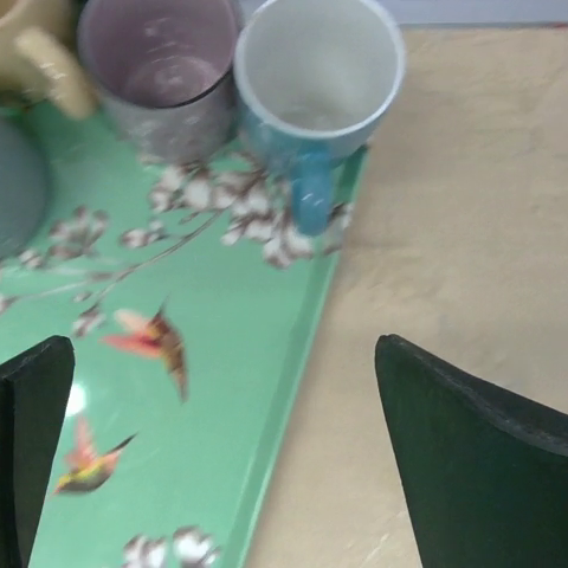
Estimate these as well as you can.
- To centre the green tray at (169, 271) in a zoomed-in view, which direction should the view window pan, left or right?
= left
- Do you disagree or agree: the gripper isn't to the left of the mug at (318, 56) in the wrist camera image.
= disagree
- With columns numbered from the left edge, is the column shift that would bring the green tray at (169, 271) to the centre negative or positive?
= positive
